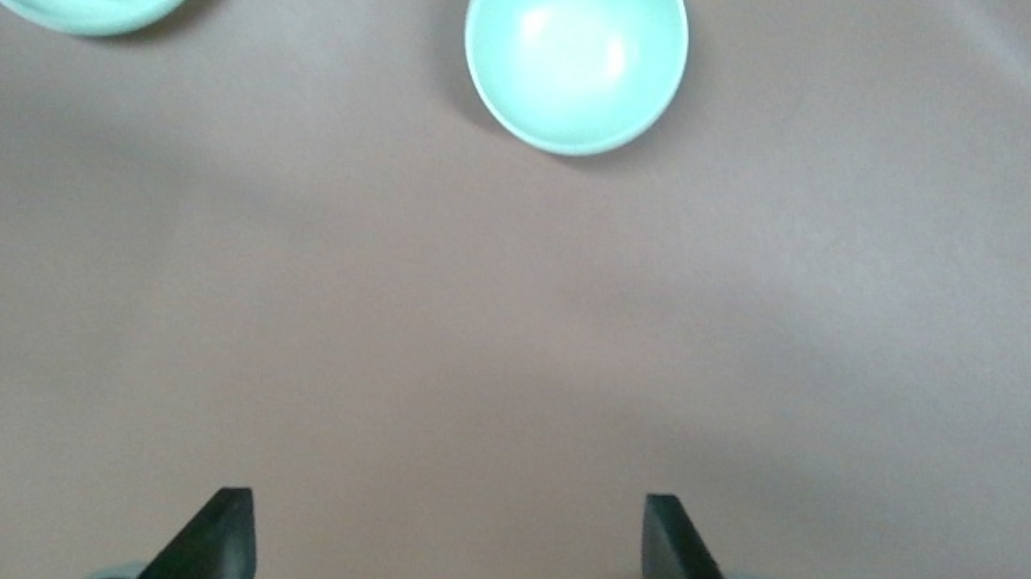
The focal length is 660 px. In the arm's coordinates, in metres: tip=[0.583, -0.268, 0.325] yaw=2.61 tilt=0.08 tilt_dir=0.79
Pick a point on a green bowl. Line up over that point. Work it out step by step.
Green bowl: pixel (578, 38)
Where the gripper would land: (486, 290)
Error right in the picture: about 0.067 m
Error up in the picture: about 0.174 m
Picture right, in the arm's axes = (cos(yaw), sin(yaw)) = (cos(2.61), sin(2.61)) = (-0.862, 0.507)
Picture up, in the arm's axes = (-sin(yaw), cos(yaw)) = (-0.507, -0.862)
Move = error right * picture right + error up * picture up = 0.067 * (-0.862, 0.507) + 0.174 * (-0.507, -0.862) = (-0.146, -0.116) m
New position = tip + move = (0.583, -0.268) + (-0.146, -0.116) = (0.437, -0.384) m
Length of the move = sqrt((-0.146)^2 + (-0.116)^2) = 0.186 m
Lined up before the move (within 0.02 m)? 0.186 >= 0.02, so no
